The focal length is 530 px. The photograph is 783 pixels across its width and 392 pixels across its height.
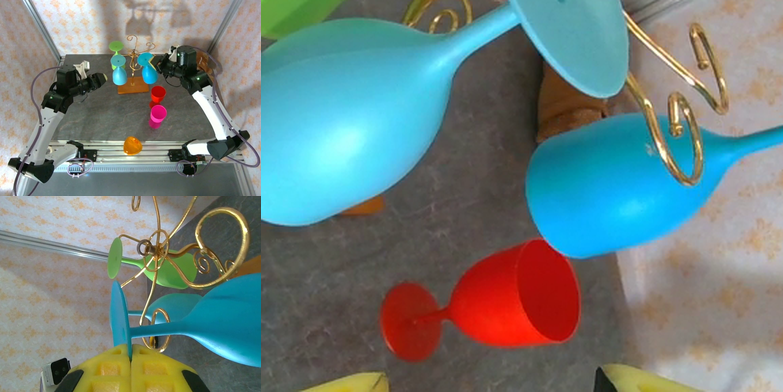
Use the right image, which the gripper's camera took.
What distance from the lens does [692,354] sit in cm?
83.0

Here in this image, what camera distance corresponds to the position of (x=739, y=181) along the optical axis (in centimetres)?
81.0

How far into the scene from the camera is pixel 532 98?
32.32 inches

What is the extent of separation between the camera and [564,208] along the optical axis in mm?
314

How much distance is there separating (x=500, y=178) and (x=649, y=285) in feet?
1.126

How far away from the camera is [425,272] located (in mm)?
546

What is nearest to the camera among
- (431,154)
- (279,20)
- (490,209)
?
(279,20)

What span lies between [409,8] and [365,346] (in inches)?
11.62

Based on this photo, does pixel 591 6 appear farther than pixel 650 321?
No

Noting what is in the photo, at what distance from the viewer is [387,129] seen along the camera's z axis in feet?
0.649

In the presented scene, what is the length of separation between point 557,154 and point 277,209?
0.165 m

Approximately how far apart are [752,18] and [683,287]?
41.9 centimetres

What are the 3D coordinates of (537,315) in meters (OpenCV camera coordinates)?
(0.012, 0.099, 0.443)

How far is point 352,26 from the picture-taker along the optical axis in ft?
0.665

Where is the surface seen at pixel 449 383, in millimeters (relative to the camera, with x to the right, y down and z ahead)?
(-73, 187, 528)

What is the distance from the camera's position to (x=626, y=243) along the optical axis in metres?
0.311

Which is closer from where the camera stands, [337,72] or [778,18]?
[337,72]

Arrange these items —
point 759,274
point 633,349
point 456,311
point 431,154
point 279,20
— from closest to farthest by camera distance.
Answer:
point 279,20
point 456,311
point 431,154
point 759,274
point 633,349

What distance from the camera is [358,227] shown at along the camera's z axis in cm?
49.4

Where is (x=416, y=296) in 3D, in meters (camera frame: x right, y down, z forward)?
(-0.105, 0.100, 0.524)

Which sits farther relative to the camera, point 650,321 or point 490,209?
point 650,321

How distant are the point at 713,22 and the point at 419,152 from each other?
2.499 ft

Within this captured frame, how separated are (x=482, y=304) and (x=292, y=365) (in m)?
0.157
